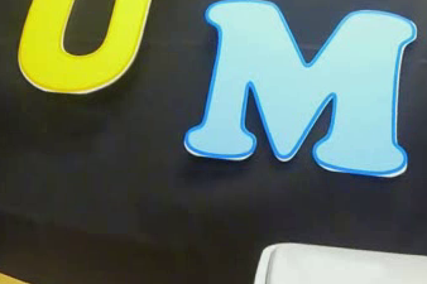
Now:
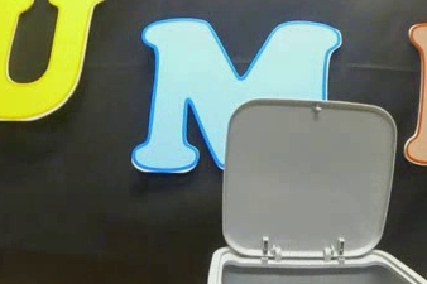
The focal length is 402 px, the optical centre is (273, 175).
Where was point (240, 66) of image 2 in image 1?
[308, 52]
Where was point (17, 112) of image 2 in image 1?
[68, 85]
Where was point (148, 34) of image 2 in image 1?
[212, 13]
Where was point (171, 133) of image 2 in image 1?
[228, 117]
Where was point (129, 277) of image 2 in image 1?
[168, 265]
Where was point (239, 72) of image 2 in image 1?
[306, 59]
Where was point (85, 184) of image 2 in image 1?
[133, 164]
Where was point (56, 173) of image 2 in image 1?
[104, 151]
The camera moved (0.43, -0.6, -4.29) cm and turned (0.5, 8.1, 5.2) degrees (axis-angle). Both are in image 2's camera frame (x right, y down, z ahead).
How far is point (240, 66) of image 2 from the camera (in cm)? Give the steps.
Match in image 1: (308, 52)
Lens distortion: too large to triangulate
Estimated depth ≈ 65.2 cm
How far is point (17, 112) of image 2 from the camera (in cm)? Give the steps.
Match in image 1: (68, 85)
Lens distortion: too large to triangulate
Estimated depth ≈ 61.8 cm
